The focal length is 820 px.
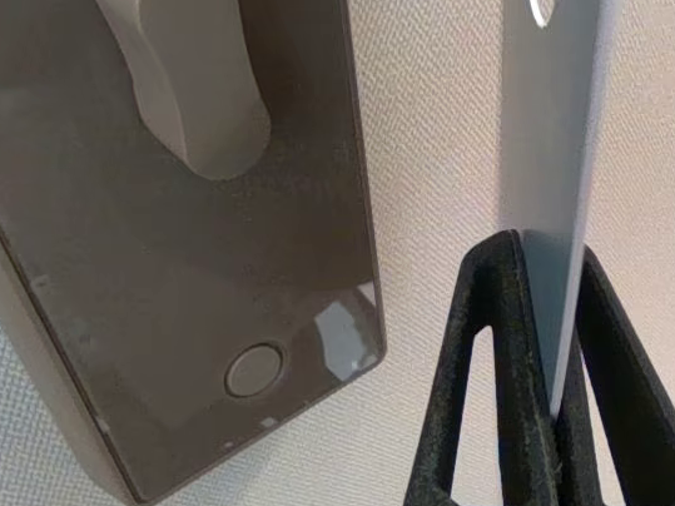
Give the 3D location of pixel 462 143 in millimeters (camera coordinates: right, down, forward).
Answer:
(39, -34, 254)

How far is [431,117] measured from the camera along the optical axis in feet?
0.795

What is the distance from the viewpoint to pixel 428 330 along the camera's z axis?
11.24 inches

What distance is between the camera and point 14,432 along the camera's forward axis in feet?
0.707

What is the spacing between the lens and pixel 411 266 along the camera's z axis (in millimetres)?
266

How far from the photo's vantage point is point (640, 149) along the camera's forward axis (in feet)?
1.013

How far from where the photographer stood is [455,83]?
0.241m

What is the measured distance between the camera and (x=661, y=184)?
329 millimetres

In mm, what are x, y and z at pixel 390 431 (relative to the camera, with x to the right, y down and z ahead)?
(20, 66, 301)

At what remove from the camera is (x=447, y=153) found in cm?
25.3

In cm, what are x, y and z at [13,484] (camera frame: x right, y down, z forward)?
(-8.4, 6.1, 22.4)

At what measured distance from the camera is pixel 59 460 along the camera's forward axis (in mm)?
225
